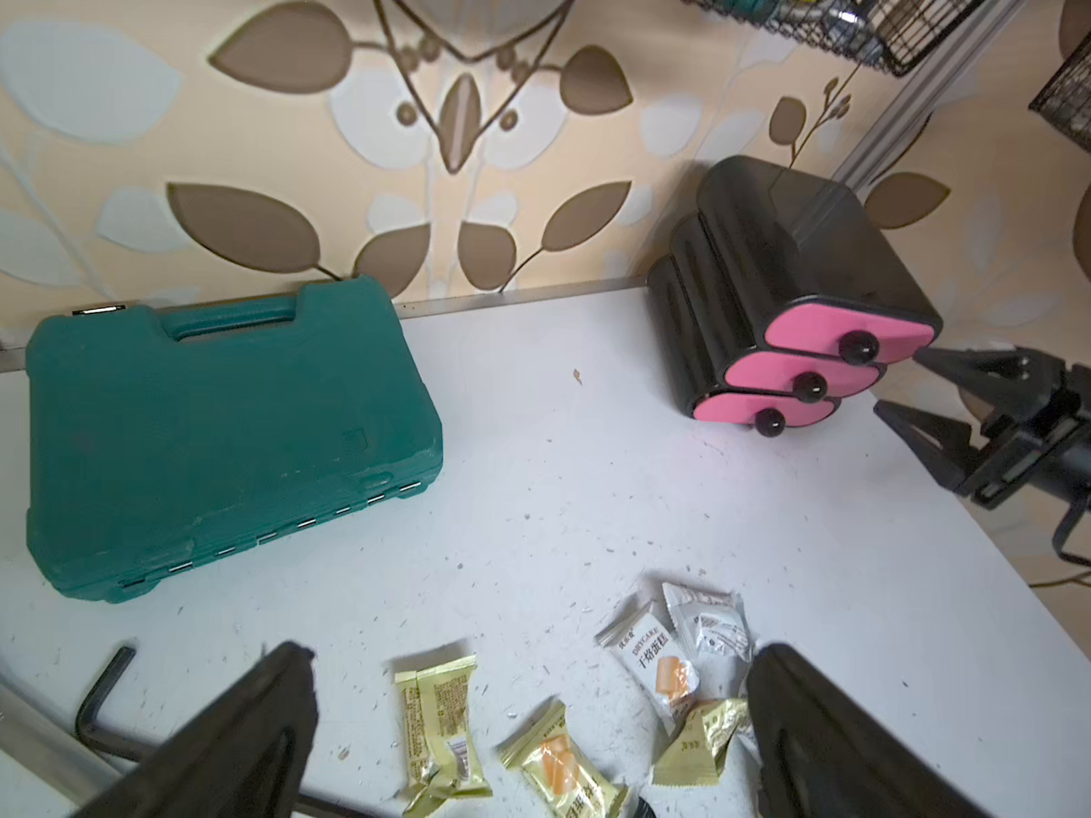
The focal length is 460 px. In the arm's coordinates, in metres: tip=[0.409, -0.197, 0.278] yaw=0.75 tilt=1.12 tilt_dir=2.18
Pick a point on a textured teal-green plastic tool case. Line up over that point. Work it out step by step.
Textured teal-green plastic tool case: pixel (224, 440)
Where the gripper would land: (428, 732)
Gap right in the picture ≈ -0.158 m
Gap up in the picture ≈ 0.150 m
Picture right, in the arm's axes = (cos(yaw), sin(yaw)) = (cos(0.75), sin(0.75)) = (0.732, 0.682)
Picture up, in the arm's axes = (-sin(yaw), cos(yaw)) = (-0.682, 0.732)
Move = gap right × picture right + gap up × picture up = -0.158 × (0.732, 0.682) + 0.150 × (-0.682, 0.732) = (-0.218, 0.002) m
Target = tip + move = (0.409, -0.197) + (-0.218, 0.002) = (0.191, -0.195) m
Length of the move = √((-0.218)² + 0.002²) = 0.218 m
Lined up to begin with (within 0.02 m)? 0.218 ≥ 0.02, so no
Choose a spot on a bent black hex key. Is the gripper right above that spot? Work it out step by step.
Bent black hex key: pixel (95, 702)
Where the gripper would land: (428, 732)
Gap right in the picture ≈ -0.188 m
Gap up in the picture ≈ 0.012 m
Picture right, in the arm's axes = (cos(yaw), sin(yaw)) = (cos(0.75), sin(0.75)) = (0.732, 0.682)
Picture up, in the arm's axes = (-sin(yaw), cos(yaw)) = (-0.682, 0.732)
Move = gap right × picture right + gap up × picture up = -0.188 × (0.732, 0.682) + 0.012 × (-0.682, 0.732) = (-0.146, -0.119) m
Target = tip + move = (0.409, -0.197) + (-0.146, -0.119) = (0.263, -0.316) m
Length of the move = √((-0.146)² + (-0.119)²) = 0.188 m
Lined up (within 0.02 m)? 0.188 ≥ 0.02, so no
